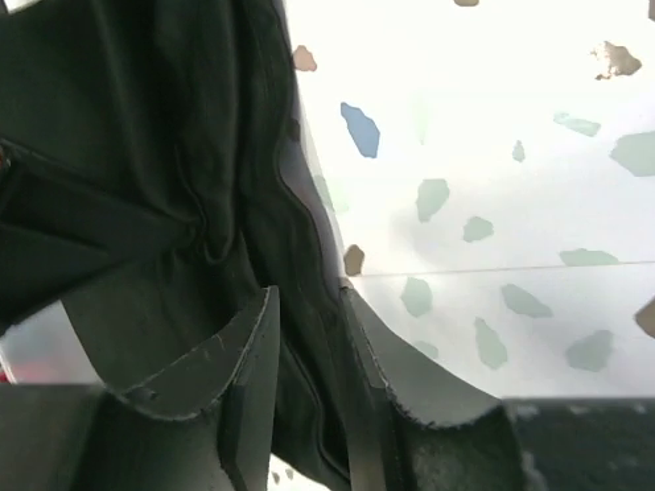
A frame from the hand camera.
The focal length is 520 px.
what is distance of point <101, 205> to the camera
0.199 metres

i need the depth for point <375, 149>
0.159 metres

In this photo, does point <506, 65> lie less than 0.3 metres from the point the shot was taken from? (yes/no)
yes

